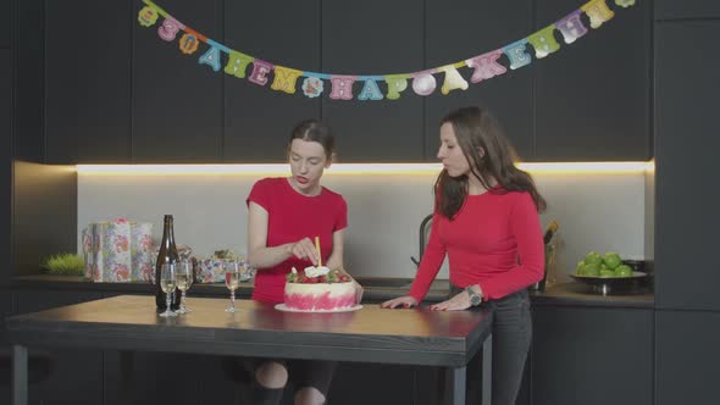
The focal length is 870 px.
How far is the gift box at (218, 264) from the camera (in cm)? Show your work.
Edges: (194, 273), (253, 271)
Actual span ≈ 26.6 cm
Apparent span = √((253 − 194)² + (273 − 271)²) = 59 px
Depth = focal length × actual span / apparent span = 870 × 26.6 / 59 = 392.2 cm
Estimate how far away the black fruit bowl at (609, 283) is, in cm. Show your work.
Edges: (571, 277), (648, 275)
Actual span ≈ 31.8 cm
Apparent span = √((648 − 571)² + (277 − 275)²) = 77 px
Depth = focal length × actual span / apparent span = 870 × 31.8 / 77 = 359.3 cm
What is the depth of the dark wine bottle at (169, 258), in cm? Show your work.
Edges: (165, 214), (169, 313)
Actual span ≈ 31.3 cm
Apparent span = √((169 − 165)² + (313 − 214)²) = 99 px
Depth = focal length × actual span / apparent span = 870 × 31.3 / 99 = 275.1 cm
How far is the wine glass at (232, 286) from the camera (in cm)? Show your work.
Edges: (231, 259), (233, 312)
Actual span ≈ 16.0 cm
Apparent span = √((233 − 231)² + (312 − 259)²) = 53 px
Depth = focal length × actual span / apparent span = 870 × 16.0 / 53 = 262.6 cm
